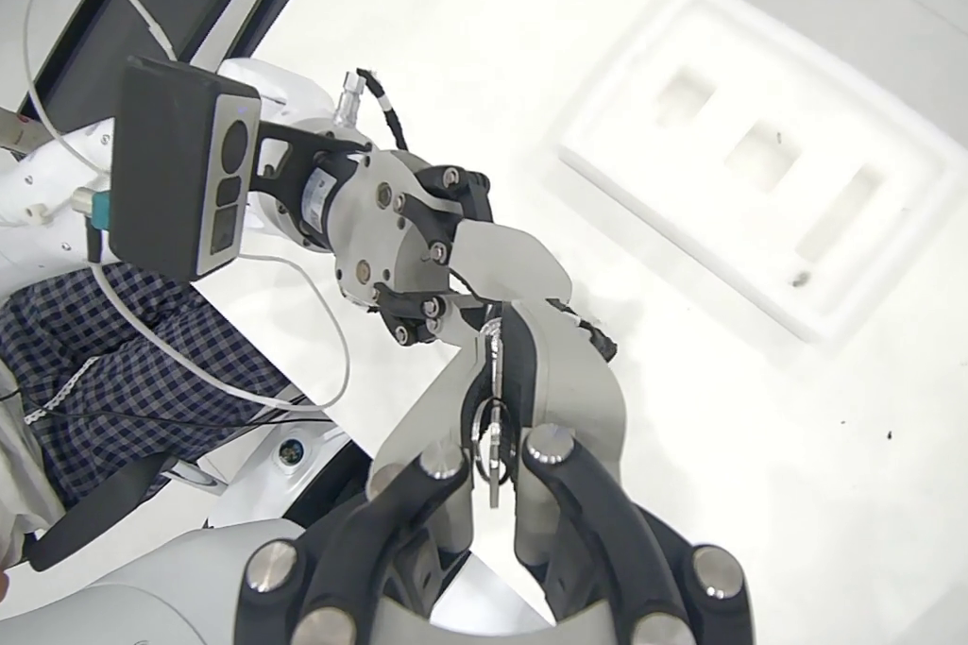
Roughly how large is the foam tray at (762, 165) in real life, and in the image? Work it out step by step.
Real size ≈ 33.9 cm
Edges: (622, 49), (908, 262)
Size in the image = √((908 − 622)² + (262 − 49)²) = 357 px
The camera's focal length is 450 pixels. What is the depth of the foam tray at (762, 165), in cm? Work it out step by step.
Depth = focal length × real size ÷ size in the image = 450 × 33.9 ÷ 357 = 42.7 cm
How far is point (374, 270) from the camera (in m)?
0.209
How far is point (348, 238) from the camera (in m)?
0.216
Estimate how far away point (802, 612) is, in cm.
41.7
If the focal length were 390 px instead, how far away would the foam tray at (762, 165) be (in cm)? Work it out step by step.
Depth = focal length × real size ÷ size in the image = 390 × 33.9 ÷ 357 = 37.0 cm
